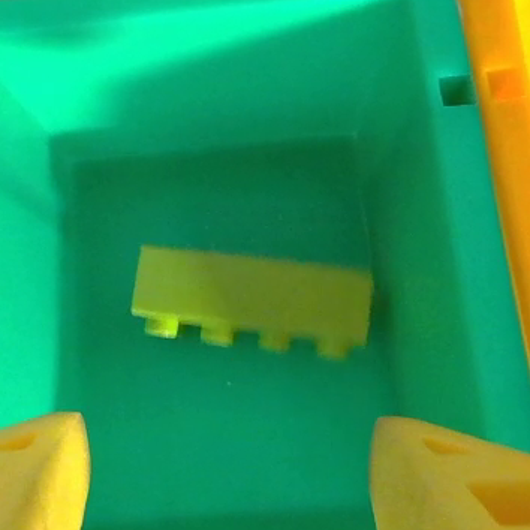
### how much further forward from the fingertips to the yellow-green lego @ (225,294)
About 0.067 m

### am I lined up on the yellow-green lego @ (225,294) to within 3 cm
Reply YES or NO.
YES

